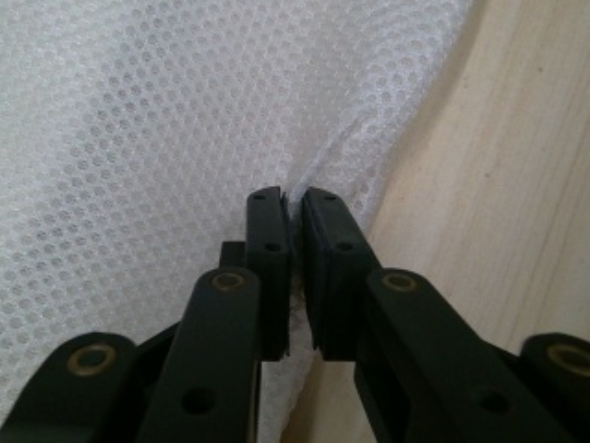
Check whether point (39, 292) lies at a greater depth than point (249, 322). Answer yes or no.
Yes.
How far into the scene is point (87, 346), counting from the camera, in mm?
59 mm.
From the camera, how far is point (107, 233), in mm?
100 mm.
Calculate the distance from point (87, 346) to point (107, 233). (Unit: mm)
47 mm.
what is distance of point (360, 346) to the camera
(Unit: mm)
79 mm.
Depth of point (506, 63) from the viewer, in mm?
121 mm.
